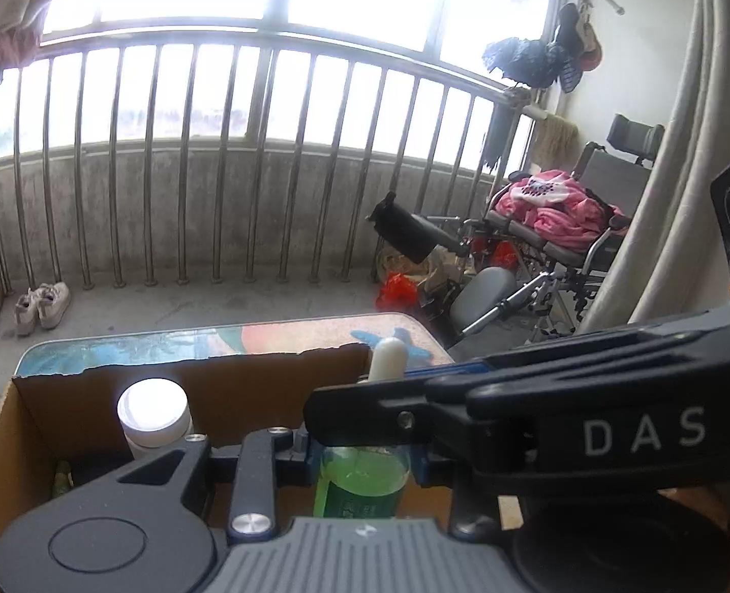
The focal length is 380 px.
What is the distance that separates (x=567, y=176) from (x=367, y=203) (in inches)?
34.23

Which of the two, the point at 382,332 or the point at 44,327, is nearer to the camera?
the point at 382,332

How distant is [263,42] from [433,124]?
0.823 metres

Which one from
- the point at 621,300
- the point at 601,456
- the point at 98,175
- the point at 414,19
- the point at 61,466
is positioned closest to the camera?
the point at 601,456

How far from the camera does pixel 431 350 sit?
532 mm

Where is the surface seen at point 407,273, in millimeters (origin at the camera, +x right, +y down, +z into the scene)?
(191, -105, 1685)

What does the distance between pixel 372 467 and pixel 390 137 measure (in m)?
1.626

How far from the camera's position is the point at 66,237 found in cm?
122.0

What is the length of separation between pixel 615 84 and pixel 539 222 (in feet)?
3.695

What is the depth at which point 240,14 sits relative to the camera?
46.51 inches

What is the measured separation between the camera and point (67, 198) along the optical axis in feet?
3.778

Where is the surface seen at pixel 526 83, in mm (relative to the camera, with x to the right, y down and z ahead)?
(655, -883, 1271)

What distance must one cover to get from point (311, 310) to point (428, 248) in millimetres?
592

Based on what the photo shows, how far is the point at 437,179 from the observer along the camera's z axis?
1.726m

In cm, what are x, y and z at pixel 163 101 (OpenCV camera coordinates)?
(-75.0, -74.8, 114.3)

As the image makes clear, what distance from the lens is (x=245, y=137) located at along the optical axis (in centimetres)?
135.1

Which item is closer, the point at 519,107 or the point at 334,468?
the point at 334,468

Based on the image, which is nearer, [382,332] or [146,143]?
[382,332]

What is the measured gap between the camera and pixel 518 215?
4.073 feet

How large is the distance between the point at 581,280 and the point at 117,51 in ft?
5.985

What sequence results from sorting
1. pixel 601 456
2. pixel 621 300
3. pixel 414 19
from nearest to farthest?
pixel 601 456 < pixel 621 300 < pixel 414 19

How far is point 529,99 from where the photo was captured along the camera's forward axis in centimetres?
156.2

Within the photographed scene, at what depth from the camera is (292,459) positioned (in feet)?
0.325
